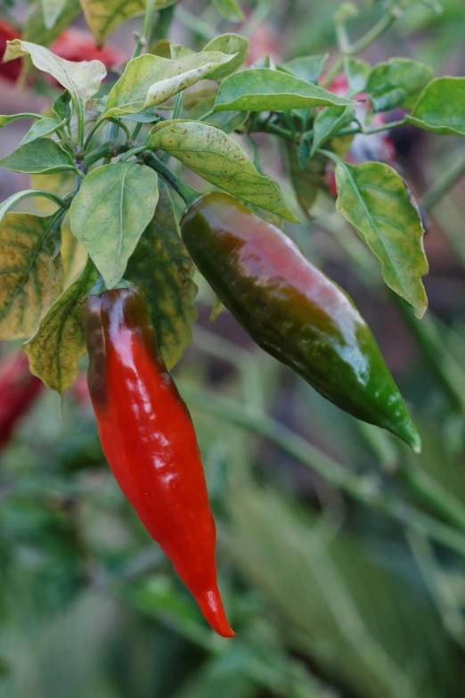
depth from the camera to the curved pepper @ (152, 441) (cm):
28
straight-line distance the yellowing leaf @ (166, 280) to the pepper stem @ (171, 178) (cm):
3
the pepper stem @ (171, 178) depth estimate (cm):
29
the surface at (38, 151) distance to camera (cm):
27
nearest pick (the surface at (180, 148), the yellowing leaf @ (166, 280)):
surface at (180, 148)
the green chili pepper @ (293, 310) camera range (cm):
28
